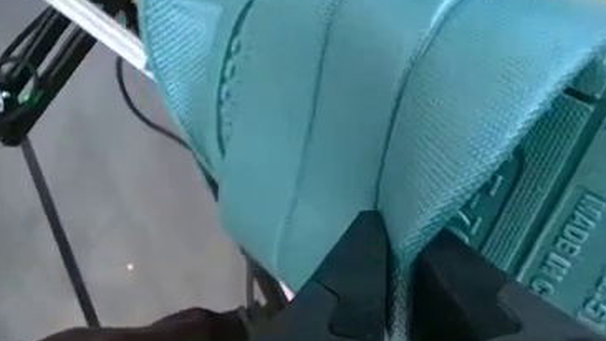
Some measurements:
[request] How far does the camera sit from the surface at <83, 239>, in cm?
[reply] The surface at <83, 239> sits about 212.1 cm away.
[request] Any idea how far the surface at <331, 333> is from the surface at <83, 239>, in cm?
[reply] roughly 223.2 cm
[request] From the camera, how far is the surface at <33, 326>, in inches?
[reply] About 91.4 in.
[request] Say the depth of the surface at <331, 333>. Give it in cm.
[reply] Roughly 6.1 cm.
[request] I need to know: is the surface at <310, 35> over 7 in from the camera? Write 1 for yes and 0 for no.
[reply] 0
